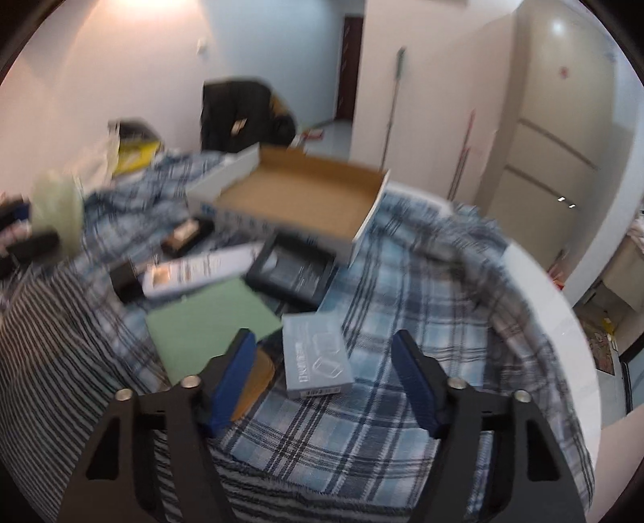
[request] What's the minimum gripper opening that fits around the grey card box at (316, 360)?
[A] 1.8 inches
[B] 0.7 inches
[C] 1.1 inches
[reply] A
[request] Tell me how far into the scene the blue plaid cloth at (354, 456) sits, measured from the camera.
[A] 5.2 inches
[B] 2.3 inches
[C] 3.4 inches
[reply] A
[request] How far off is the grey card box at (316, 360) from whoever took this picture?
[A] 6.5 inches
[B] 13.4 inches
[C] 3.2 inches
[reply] A
